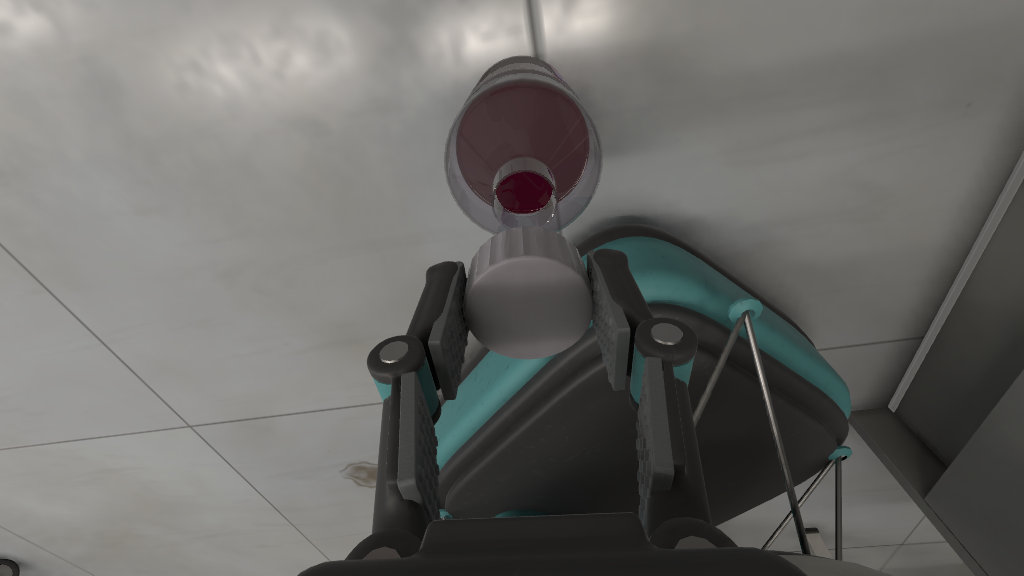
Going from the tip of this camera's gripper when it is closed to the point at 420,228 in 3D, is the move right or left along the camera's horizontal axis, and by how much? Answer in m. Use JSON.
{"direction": "left", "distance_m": 0.120}

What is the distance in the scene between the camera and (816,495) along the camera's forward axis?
836 mm

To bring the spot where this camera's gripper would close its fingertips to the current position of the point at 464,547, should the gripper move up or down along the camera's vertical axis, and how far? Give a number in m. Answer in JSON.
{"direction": "down", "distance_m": 0.031}

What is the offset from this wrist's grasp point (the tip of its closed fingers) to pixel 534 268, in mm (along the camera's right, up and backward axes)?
(1, 12, 14)

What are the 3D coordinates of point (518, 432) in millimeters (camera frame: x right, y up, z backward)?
(7, -160, -435)

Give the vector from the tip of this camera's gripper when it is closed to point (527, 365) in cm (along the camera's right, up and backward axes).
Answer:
(1.2, -8.0, -29.9)

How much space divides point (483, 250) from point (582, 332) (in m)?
0.045

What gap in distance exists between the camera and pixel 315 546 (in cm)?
100.1

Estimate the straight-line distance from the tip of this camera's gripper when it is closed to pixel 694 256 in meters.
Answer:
0.370

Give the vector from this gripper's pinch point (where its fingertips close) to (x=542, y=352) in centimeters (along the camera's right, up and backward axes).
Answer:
(0.6, -1.8, -0.7)

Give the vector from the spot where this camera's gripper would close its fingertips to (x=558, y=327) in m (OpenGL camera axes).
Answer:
(0.011, -0.008, 0.000)

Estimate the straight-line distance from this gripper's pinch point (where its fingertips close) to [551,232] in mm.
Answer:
27

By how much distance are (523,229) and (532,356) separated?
4.6 centimetres

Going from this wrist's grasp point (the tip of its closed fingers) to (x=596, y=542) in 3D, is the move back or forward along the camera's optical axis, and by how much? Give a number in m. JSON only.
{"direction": "back", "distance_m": 0.082}

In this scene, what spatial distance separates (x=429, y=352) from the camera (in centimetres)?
11.5

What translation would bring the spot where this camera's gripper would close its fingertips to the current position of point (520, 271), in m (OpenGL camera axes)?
(-0.003, 0.011, 0.013)

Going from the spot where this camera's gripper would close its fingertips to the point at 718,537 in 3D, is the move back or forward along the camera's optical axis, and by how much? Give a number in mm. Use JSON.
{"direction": "back", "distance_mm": 76}

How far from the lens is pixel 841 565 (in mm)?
226

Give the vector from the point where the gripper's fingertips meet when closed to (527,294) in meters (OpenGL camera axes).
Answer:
(-0.001, 0.004, 0.008)

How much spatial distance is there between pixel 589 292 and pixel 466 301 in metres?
0.041
